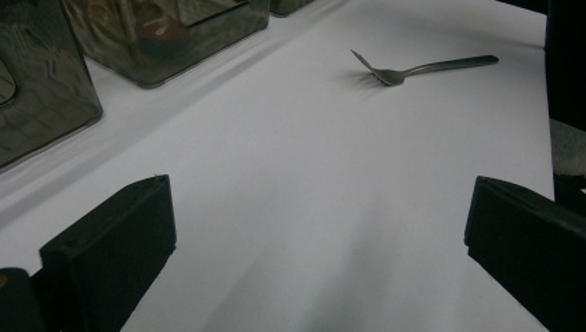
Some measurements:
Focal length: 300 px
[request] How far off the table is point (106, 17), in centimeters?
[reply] 4.5 cm.
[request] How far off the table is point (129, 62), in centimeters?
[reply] 1.9 cm.
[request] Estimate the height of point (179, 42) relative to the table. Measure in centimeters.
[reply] 2.6 cm.
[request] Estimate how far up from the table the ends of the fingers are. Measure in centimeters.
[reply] 4.5 cm.
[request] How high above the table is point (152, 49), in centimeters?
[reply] 2.9 cm.
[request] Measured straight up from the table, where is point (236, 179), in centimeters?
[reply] 0.0 cm.
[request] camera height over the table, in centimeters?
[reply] 13.3 cm.
